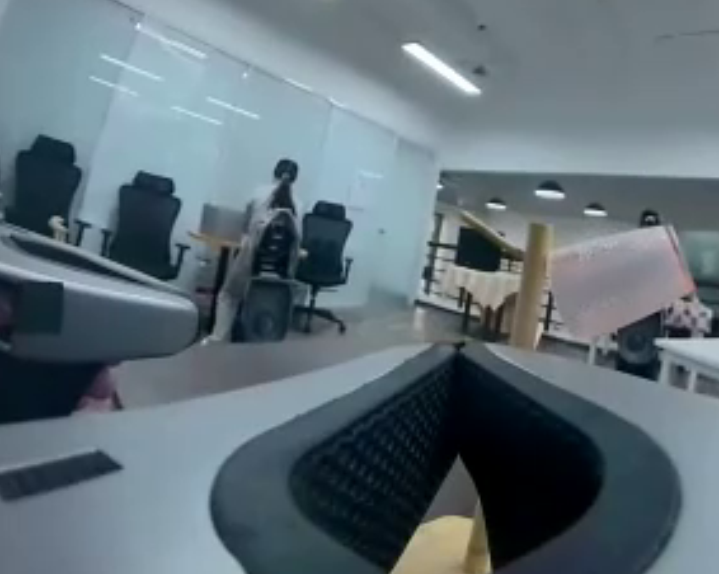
**Question:** For this image, determine the depth of the post located at (534, 283).
(1) 1.4 ft
(2) 1.0 ft
**Answer:** 2

**Question:** Depth to the spot at (176, 95), please.
(1) 10.2 ft
(2) 6.8 ft
(3) 15.4 ft
**Answer:** 1

**Question:** From the camera's viewpoint, is the spot at (158, 212) closer in than the pink cup located at (621, 278)?
(1) No
(2) Yes
**Answer:** 1

**Question:** From the pink cup located at (621, 278), how far is the post located at (534, 283)?
(1) 0.2 ft
(2) 0.4 ft
(3) 0.7 ft
**Answer:** 1

**Question:** what depth is the spot at (694, 64) at
(1) 13.9 ft
(2) 8.8 ft
(3) 5.6 ft
**Answer:** 2

**Question:** Which of these is closer to the viewer: the spot at (405, 69) or the spot at (153, 107)?
(1) the spot at (405, 69)
(2) the spot at (153, 107)
**Answer:** 2

**Question:** Estimate the true distance between the spot at (158, 212) and the spot at (153, 107).
(1) 5.8 ft
(2) 2.9 ft
(3) 11.6 ft
(4) 23.2 ft
**Answer:** 2

